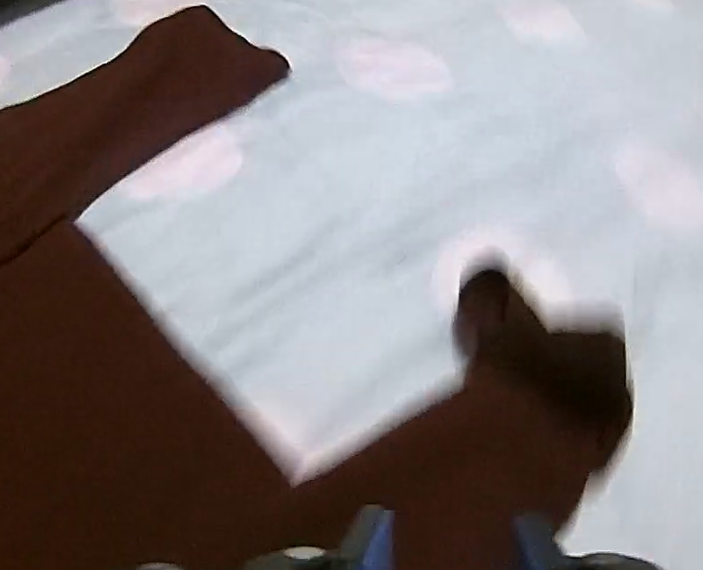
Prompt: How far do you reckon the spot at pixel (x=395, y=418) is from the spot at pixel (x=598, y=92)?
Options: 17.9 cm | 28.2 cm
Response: 28.2 cm

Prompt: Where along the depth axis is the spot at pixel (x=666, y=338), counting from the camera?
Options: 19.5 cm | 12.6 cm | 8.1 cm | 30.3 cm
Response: 30.3 cm

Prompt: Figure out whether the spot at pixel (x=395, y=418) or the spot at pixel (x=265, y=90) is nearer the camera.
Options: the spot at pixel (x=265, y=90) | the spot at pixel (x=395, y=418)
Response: the spot at pixel (x=395, y=418)

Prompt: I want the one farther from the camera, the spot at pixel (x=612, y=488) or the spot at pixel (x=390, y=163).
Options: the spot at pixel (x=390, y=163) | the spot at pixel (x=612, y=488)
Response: the spot at pixel (x=390, y=163)

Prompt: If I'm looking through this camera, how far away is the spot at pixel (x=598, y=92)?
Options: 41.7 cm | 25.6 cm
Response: 41.7 cm

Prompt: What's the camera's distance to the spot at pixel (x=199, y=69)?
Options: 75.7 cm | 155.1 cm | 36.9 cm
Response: 36.9 cm

